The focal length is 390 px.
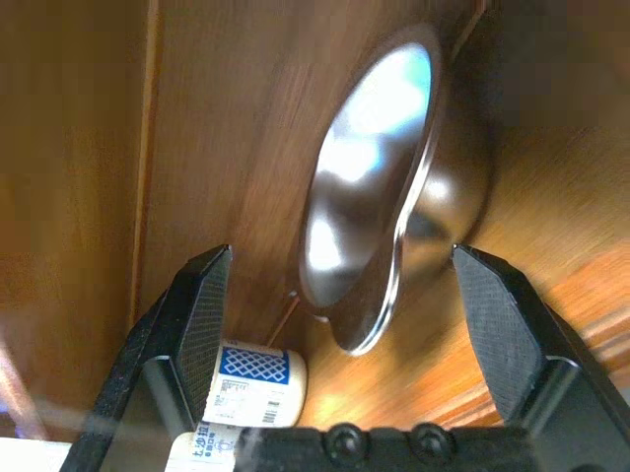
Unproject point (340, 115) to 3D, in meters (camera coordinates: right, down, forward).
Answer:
(0.012, -0.056, 0.181)

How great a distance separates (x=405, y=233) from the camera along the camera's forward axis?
0.10 meters

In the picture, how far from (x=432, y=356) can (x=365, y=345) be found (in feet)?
0.17

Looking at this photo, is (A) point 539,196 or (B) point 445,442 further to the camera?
(A) point 539,196

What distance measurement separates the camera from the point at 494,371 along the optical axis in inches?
3.34

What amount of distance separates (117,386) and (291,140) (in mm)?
187

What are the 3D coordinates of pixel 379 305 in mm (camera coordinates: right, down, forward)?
(18, 19, 109)

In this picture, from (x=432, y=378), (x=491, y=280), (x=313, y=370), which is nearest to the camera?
(x=491, y=280)

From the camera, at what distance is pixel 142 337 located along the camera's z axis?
0.236 ft

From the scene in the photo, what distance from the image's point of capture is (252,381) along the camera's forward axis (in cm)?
26.7

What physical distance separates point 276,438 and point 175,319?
0.03 meters

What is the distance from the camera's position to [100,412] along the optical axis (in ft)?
0.20

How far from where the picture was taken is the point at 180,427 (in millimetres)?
75

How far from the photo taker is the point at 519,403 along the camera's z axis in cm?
7.4

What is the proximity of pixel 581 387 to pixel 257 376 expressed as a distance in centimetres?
23.2

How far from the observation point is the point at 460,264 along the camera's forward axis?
10.3 cm

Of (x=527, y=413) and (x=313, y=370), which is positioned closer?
(x=527, y=413)

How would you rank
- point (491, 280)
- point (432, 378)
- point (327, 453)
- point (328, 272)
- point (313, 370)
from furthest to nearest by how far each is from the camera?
point (313, 370)
point (328, 272)
point (432, 378)
point (491, 280)
point (327, 453)

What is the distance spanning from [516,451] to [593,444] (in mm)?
16

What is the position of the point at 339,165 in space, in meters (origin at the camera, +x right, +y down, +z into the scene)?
(0.012, -0.036, 0.199)

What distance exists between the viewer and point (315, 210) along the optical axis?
8.27 inches

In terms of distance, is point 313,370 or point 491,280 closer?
point 491,280

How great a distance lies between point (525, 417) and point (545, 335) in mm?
16
